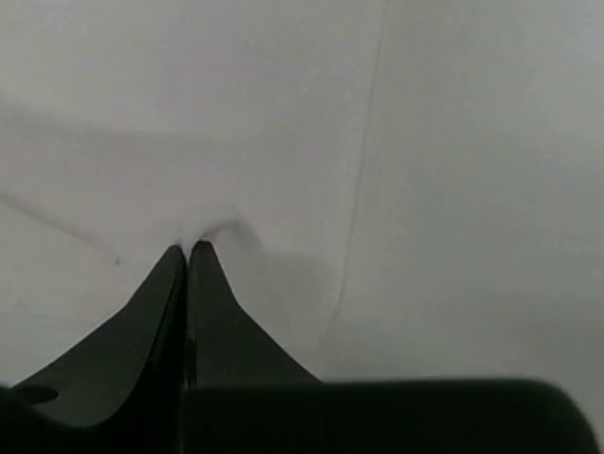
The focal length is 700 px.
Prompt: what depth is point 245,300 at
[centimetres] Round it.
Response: Somewhere near 26 centimetres.

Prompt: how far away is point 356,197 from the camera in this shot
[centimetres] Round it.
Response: Close to 24 centimetres.

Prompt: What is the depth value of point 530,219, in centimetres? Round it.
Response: 22 centimetres from the camera.

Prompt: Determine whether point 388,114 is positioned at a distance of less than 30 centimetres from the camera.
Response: yes

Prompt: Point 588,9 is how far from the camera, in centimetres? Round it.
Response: 21 centimetres or so.

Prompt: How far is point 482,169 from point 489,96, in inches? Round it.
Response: Somewhere around 1 inch.

